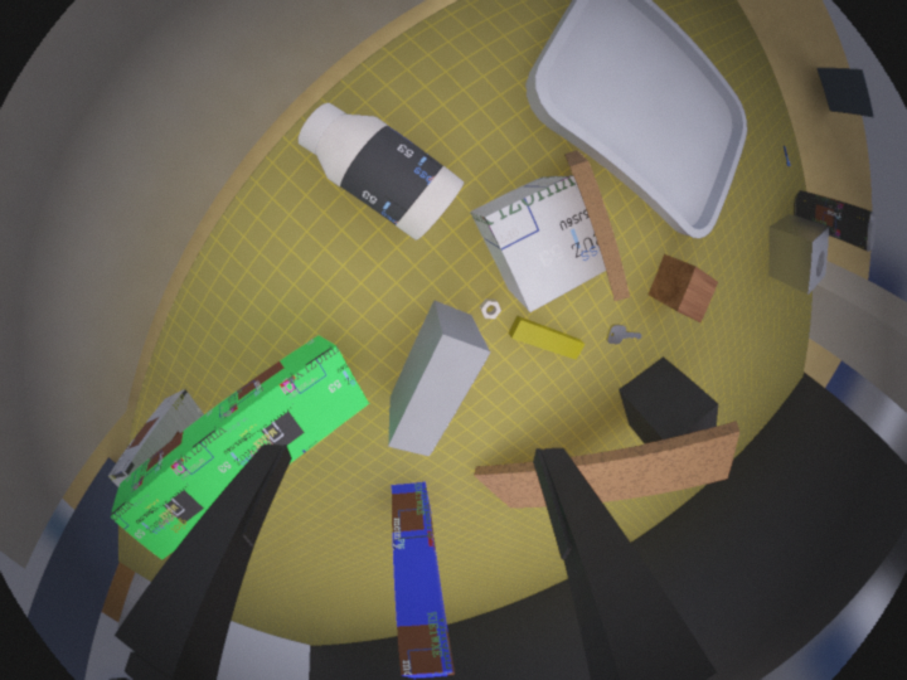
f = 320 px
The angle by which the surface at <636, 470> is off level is 28°.
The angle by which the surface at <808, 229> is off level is 90°.
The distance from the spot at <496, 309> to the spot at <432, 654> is 0.273 m.
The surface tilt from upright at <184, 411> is 0°.
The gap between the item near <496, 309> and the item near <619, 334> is 0.110 m.
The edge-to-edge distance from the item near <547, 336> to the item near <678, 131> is 0.133 m.
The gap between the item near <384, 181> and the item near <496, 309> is 0.071 m.
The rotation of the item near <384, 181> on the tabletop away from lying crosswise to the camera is 39°.
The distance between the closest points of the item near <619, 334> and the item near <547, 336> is 0.029 m.
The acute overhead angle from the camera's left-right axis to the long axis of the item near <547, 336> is 22°.
